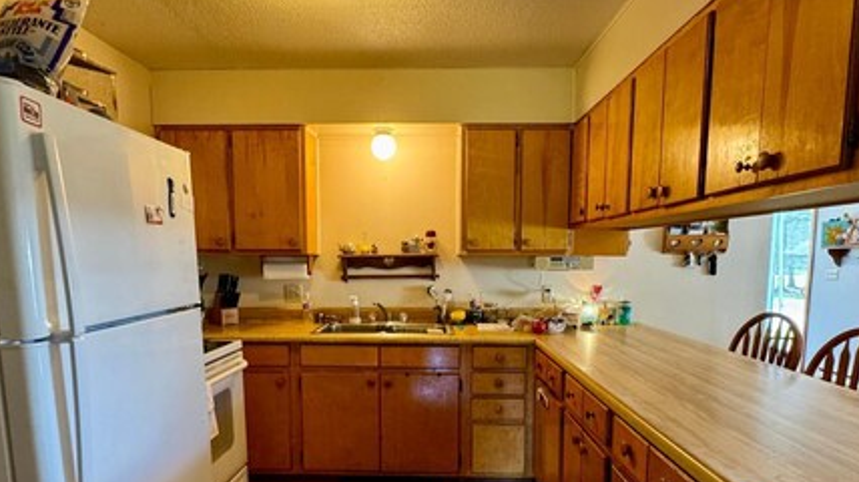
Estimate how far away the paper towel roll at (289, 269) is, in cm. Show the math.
Opposite edges: (261, 269), (309, 269)
Physical span ≈ 32.9 cm
Apparent span = 309 - 261 = 48 px
Focal length ≈ 500 px
Depth = focal length · physical span / apparent span = 500 · 32.9 / 48 = 342.7 cm
